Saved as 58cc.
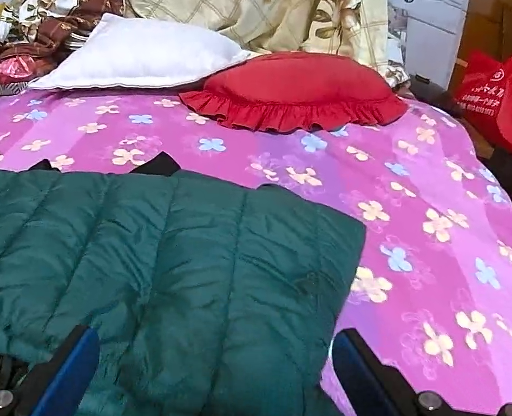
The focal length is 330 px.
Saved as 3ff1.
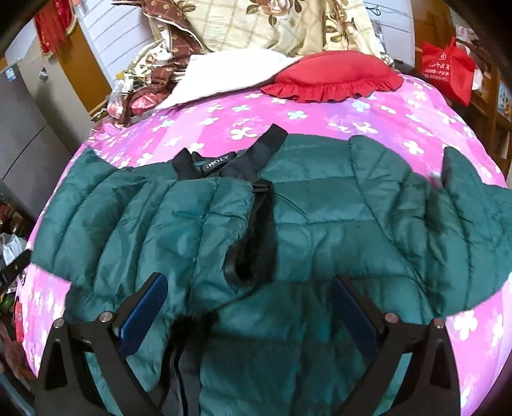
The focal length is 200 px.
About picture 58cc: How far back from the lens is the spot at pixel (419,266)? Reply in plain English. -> 303 mm.
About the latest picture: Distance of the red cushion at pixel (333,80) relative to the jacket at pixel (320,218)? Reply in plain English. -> 363 mm or so.
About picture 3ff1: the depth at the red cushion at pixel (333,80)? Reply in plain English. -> It's 322 mm away.
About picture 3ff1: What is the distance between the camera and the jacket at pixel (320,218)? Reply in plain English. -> Roughly 168 mm from the viewpoint.
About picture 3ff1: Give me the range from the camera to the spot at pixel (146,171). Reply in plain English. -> I'd estimate 279 mm.
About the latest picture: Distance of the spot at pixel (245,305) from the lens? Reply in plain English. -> Around 140 mm.
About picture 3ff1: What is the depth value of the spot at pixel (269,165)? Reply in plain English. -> 217 mm, roughly.
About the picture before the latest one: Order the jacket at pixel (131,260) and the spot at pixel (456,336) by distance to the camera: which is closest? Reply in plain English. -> It looks like the jacket at pixel (131,260) is nearer.
